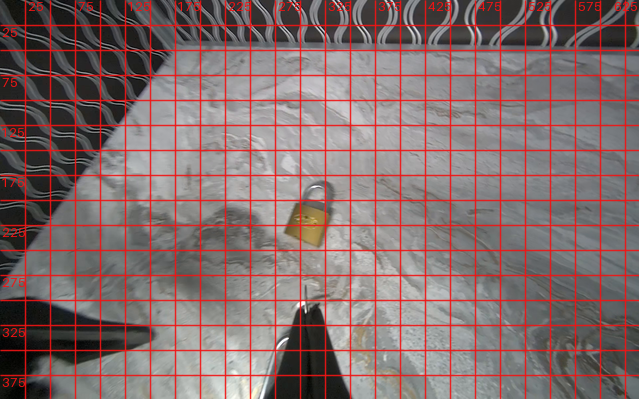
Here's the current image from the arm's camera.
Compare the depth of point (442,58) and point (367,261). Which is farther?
point (442,58)
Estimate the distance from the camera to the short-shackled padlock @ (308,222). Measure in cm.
roughly 27 cm
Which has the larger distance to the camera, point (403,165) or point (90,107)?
point (90,107)
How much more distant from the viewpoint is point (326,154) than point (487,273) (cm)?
roughly 10 cm
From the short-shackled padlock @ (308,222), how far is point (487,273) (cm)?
roughly 18 cm
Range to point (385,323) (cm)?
roughly 22 cm
